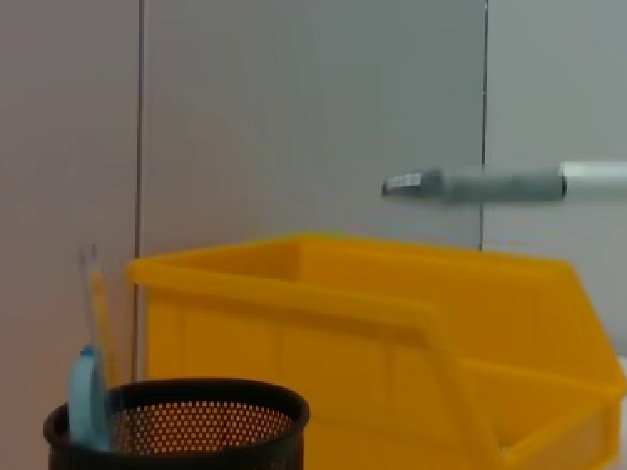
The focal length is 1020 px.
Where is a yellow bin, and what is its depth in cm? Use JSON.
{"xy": [460, 377], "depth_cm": 41.7}
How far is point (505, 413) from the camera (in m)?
0.55
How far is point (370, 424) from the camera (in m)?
0.45
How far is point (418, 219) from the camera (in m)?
0.80
